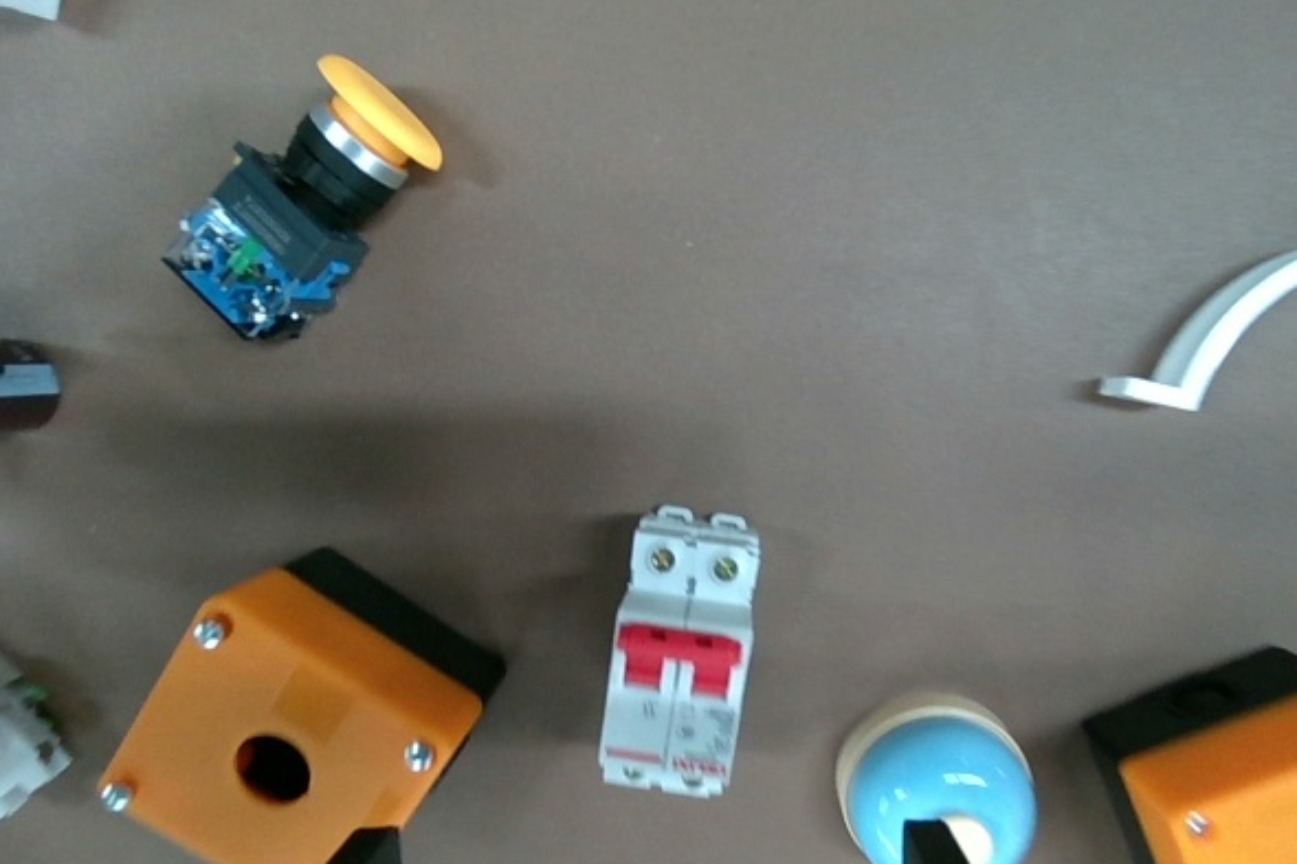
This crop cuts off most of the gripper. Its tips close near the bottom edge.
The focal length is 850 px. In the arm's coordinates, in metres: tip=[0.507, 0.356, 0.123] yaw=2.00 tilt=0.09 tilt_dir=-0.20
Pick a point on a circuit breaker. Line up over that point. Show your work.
Circuit breaker: pixel (684, 654)
Going straight down, the gripper lands at: (677, 714)
Offset right in the image ~ 0.003 m
Offset up in the image ~ 0.018 m
Image right, in the arm's axes = (cos(yaw), sin(yaw)) = (cos(2.00), sin(2.00)) = (-0.416, 0.909)
Image up, in the arm's axes = (-sin(yaw), cos(yaw)) = (-0.909, -0.416)
Move = offset right * image right + offset up * image up = 0.003 * (-0.416, 0.909) + 0.018 * (-0.909, -0.416) = (-0.018, -0.005) m
Goal = tip + move = (0.507, 0.356) + (-0.018, -0.005) = (0.489, 0.351) m
Length of the move = sqrt((-0.018)**2 + (-0.005)**2) = 0.019 m
Already lined up (within 0.02 m)? 0.019 < 0.02, so yes
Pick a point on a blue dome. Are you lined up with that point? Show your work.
Blue dome: pixel (937, 790)
Going straight down, the gripper lands at: (677, 714)
Offset right in the image ~ 0.076 m
Offset up in the image ~ -0.036 m
Image right, in the arm's axes = (cos(yaw), sin(yaw)) = (cos(2.00), sin(2.00)) = (-0.416, 0.909)
Image up, in the arm's axes = (-sin(yaw), cos(yaw)) = (-0.909, -0.416)
Move = offset right * image right + offset up * image up = 0.076 * (-0.416, 0.909) + (-0.036) * (-0.909, -0.416) = (0.001, 0.084) m
Goal = tip + move = (0.507, 0.356) + (0.001, 0.084) = (0.508, 0.440) m
Length of the move = sqrt(0.001**2 + 0.084**2) = 0.084 m
Lined up (within 0.02 m)? 0.084 >= 0.02, so no
